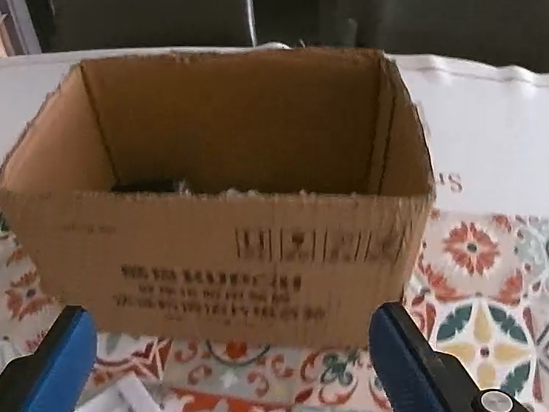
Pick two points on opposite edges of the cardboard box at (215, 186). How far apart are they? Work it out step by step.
Physical span ~ 19.8 cm
Edge pixels: (215, 54), (215, 339)
Apparent span = 339 - 54 = 285 px
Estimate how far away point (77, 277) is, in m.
0.269
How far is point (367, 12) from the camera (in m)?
0.744
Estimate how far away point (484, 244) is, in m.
0.350
